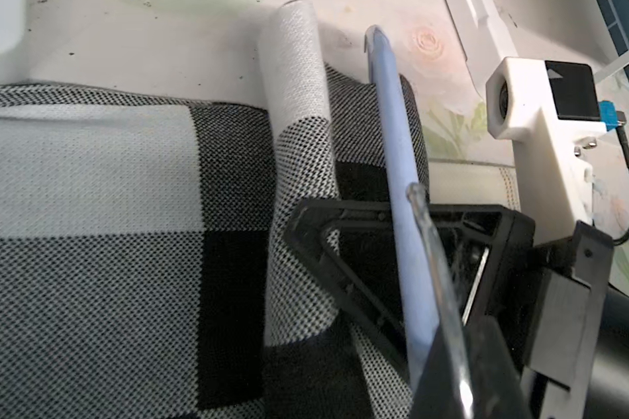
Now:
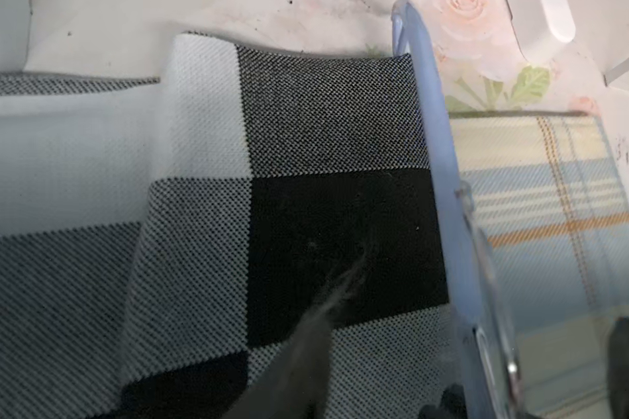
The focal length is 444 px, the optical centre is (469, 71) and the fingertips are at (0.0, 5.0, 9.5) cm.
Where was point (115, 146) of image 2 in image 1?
[131, 155]
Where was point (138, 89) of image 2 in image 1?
[162, 109]
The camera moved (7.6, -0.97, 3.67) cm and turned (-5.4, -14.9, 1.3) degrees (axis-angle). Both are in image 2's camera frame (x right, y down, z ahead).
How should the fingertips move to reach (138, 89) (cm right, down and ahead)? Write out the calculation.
In image 1: (162, 109)
Lens distortion: small
Without the rotation = (162, 109) rotated by (5.4, 14.9, -1.3) degrees = (311, 70)
Parallax in x = 311 − 138 = 173 px
Pixels from centre = 311 − 469 = -158 px
Depth = (focal length × move right − pixels from centre × move ahead) ÷ parallax = (444 × 7.6 − (-158) × 3.67) ÷ 173 = (3374.4 − (-579.86)) ÷ 173 = 3954.26 ÷ 173 = 22.9 cm
Right of the camera ≈ -17.0 cm
Down from the camera ≈ 0.8 cm
From the fingertips = (right, down, depth) − fingertips = (-17.0, 0.8, 22.9) − (0.0, 5.0, 9.5) = (-17.0, -4.2, 13.4) cm
Would closing now pinch that exact spot? no
